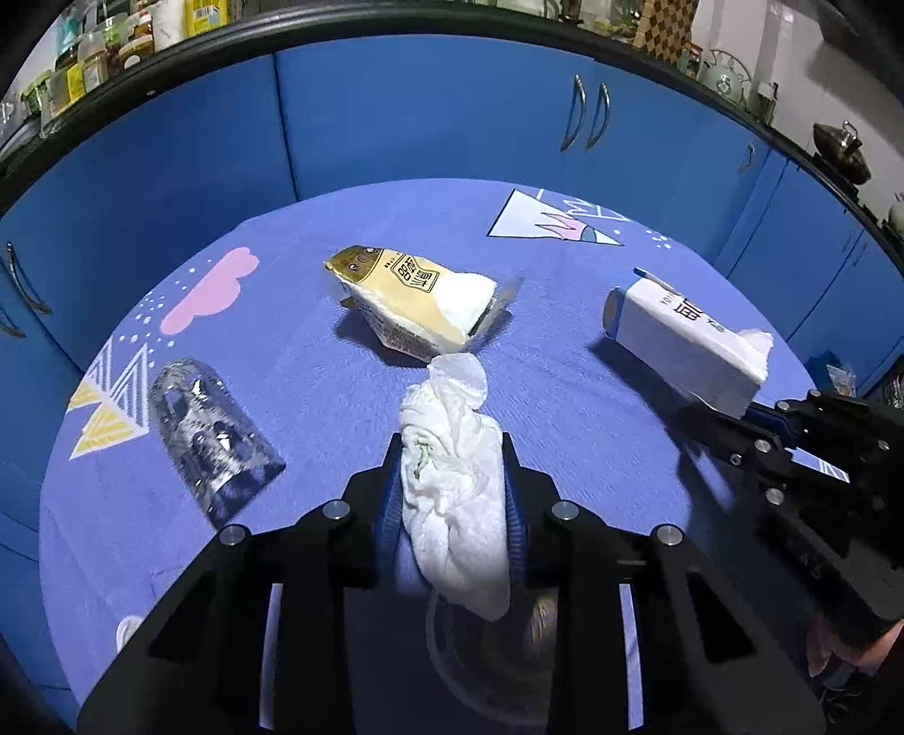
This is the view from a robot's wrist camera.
How wide do my fingers need to spread to hold the yellow packet near (413, 306)? Tell me briefly.
Roughly 6.9 cm.
Pick the nearer of the crumpled white tissue wad near (452, 481) and the yellow packet near (413, 306). Answer in a sentence.
The crumpled white tissue wad is nearer the lens.
For the log: distance between the blue tabletop near (317, 385) and the yellow packet near (413, 306)? Tell me briefly.
Best guess: 5.8 cm.
